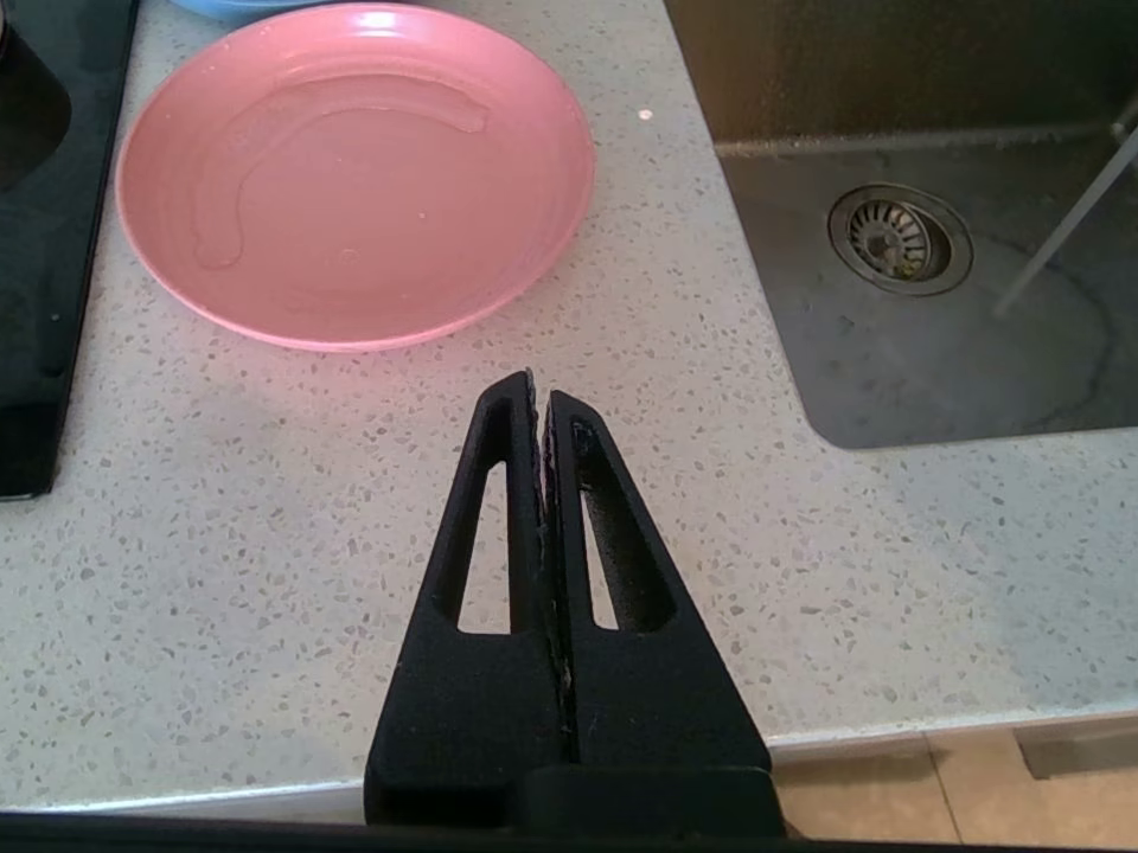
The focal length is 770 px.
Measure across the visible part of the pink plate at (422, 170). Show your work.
Real size ~ 20.4 cm
Edges: (116, 203), (593, 152)
Apparent size = sqrt((593 - 116)**2 + (203 - 152)**2) = 480 px
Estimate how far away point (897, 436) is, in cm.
30.1
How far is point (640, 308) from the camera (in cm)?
32.9
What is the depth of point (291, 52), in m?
0.394
